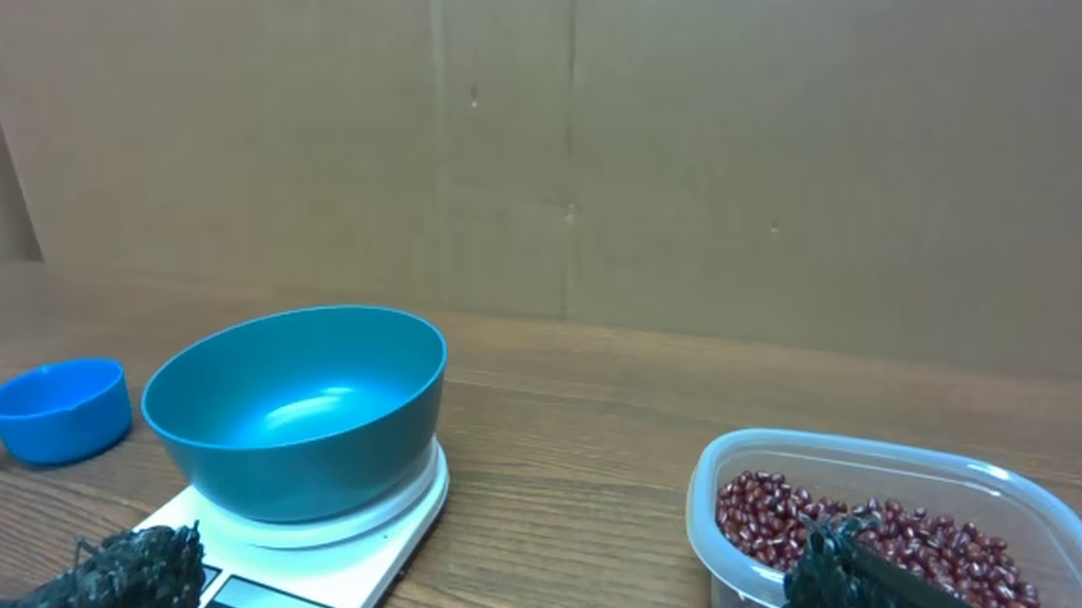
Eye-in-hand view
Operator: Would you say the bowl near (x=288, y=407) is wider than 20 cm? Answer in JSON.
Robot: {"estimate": false}
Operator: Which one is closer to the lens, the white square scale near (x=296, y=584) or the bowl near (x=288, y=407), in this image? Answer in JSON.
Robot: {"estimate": "white square scale"}
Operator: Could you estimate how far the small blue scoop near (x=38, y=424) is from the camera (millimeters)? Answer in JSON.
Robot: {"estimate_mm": 417}
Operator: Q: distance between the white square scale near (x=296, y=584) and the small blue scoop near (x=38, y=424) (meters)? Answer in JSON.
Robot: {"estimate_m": 0.251}
